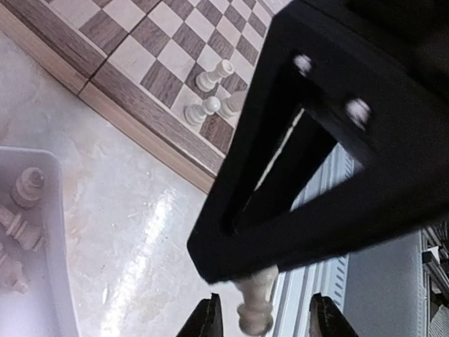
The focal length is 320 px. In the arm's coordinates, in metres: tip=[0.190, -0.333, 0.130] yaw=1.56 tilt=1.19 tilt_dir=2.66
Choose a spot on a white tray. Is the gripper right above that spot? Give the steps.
White tray: at (28, 328)
Going straight down, the gripper lands at: (110, 305)
Offset right in the image ≈ -0.051 m
Offset up in the image ≈ -0.022 m
Image right, in the arm's axes = (cos(yaw), sin(yaw)) = (cos(1.56), sin(1.56)) = (0.011, 1.000)
Image up, in the arm's axes = (-sin(yaw), cos(yaw)) = (-1.000, 0.011)
Move = offset right * image right + offset up * image up = -0.051 * (0.011, 1.000) + (-0.022) * (-1.000, 0.011) = (0.021, -0.051) m
Target = tip + move = (0.190, -0.333) + (0.021, -0.051) = (0.211, -0.384) m
Length of the move = sqrt(0.021^2 + (-0.051)^2) = 0.055 m
Lined up (within 0.02 m)? 0.055 >= 0.02, so no
